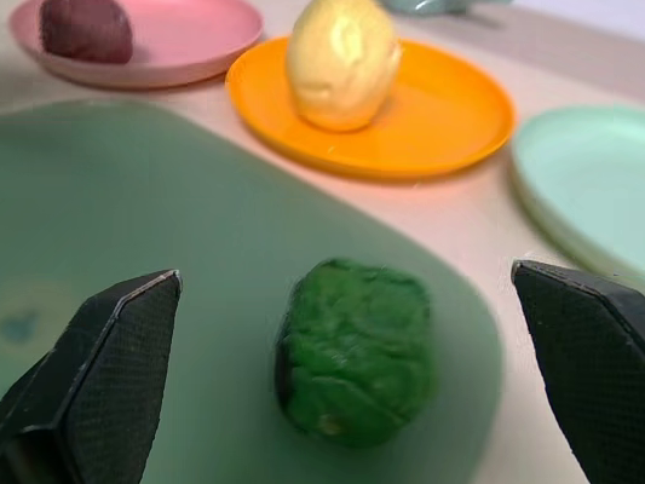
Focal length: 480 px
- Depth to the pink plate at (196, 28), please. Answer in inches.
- 17 in from the camera.
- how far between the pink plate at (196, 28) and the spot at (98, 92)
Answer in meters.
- approx 0.13 m
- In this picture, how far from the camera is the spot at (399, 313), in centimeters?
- 15 cm from the camera.
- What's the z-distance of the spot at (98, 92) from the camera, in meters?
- I'd estimate 0.33 m.
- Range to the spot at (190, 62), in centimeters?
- Its depth is about 34 cm.
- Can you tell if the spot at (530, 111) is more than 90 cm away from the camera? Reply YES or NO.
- NO
